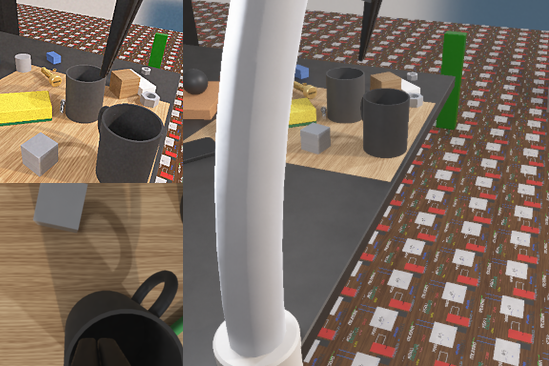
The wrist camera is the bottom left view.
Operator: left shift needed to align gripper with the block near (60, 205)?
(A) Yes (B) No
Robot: A
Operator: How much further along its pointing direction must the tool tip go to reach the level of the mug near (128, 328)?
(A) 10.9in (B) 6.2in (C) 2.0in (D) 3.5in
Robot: B
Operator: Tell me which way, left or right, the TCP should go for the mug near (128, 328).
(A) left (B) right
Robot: B
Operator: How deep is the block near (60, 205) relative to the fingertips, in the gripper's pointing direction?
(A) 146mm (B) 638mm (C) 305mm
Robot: A
